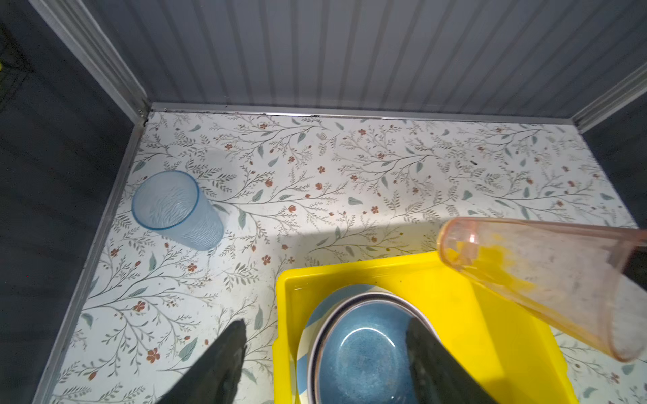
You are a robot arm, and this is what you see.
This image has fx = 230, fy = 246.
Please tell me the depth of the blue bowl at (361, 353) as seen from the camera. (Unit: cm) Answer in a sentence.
It's about 28.6 cm away.
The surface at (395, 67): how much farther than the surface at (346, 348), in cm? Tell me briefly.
Just about 23.1 cm.
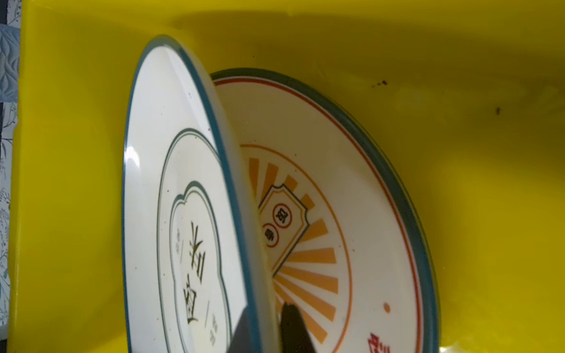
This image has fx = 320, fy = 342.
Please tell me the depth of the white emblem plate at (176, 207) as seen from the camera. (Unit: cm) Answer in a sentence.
It's about 16.8 cm away.
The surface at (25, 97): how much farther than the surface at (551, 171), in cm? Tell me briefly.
Just about 4.1 cm.
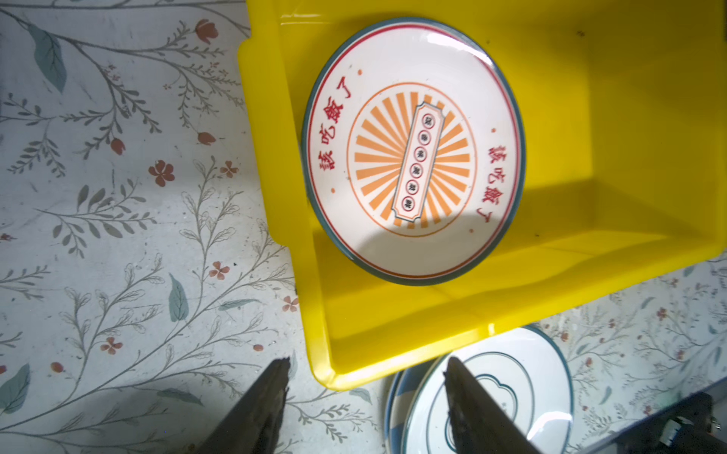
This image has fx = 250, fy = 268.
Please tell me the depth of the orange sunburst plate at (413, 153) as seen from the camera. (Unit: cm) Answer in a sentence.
It's about 22.3 cm away.
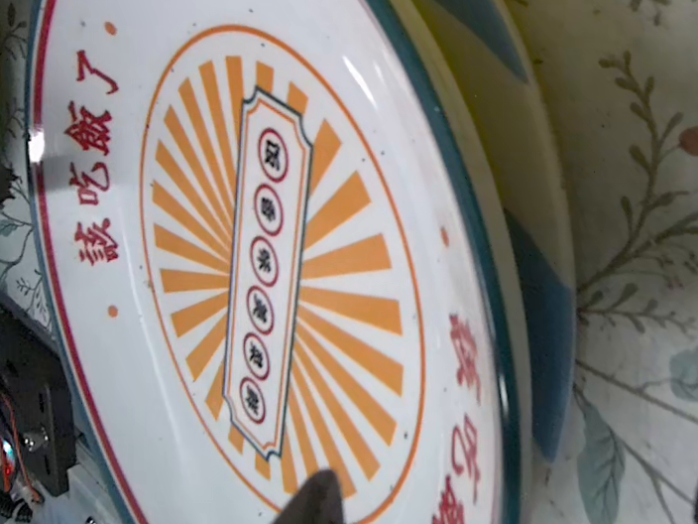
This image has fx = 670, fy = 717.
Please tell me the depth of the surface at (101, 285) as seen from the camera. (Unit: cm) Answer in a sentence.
It's about 25.3 cm away.
